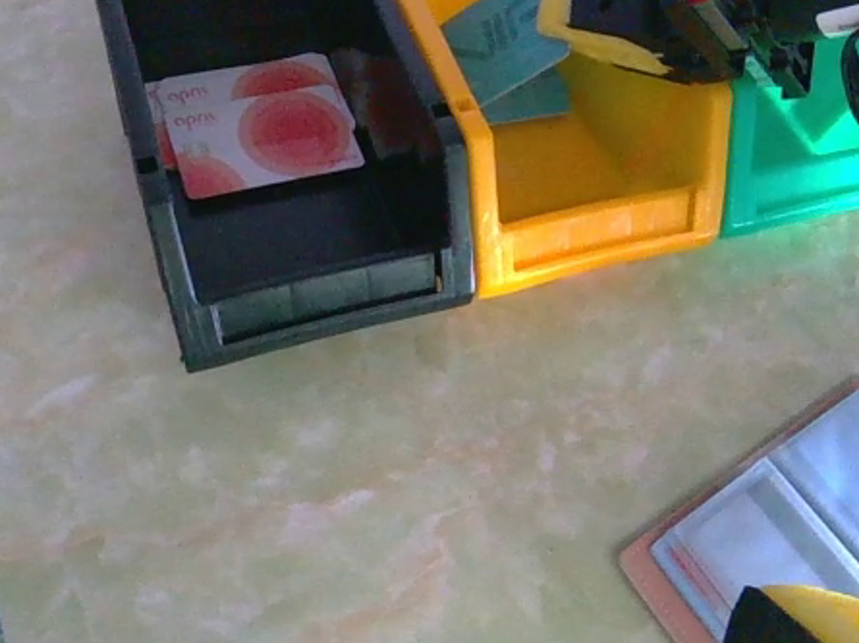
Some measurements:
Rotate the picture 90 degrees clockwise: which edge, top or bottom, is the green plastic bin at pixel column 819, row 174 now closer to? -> bottom
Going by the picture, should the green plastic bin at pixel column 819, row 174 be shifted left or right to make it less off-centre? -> left
